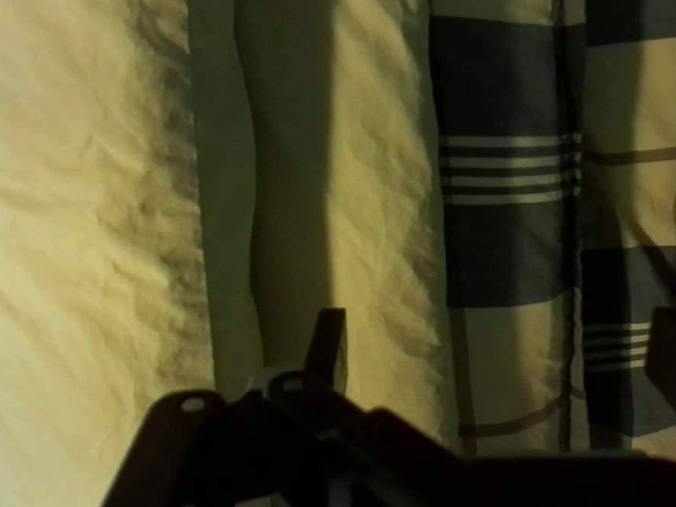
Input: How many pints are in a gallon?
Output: Eight pints.
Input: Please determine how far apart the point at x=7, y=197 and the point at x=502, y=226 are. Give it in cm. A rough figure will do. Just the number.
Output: 23
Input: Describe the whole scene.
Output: Pale, creased fabric fills the left and middle of the view, with darker shadowed folds running down it. On the right is a plaid cloth with dark blocks, light stripes and brownish lines. The dark silhouette of a gripper runs along the bottom, and the lighting is dim and yellowish.
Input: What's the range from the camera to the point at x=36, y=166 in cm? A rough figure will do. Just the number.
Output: 20
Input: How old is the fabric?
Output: Can't tell from the photo.
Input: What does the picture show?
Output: A dark gripper in front of wrinkled, pale yellowish fabric and a plaid cloth with dark bands and light stripes.
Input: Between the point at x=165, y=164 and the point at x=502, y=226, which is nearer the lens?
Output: point at x=165, y=164
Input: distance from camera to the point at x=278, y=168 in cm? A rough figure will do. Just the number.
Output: 25
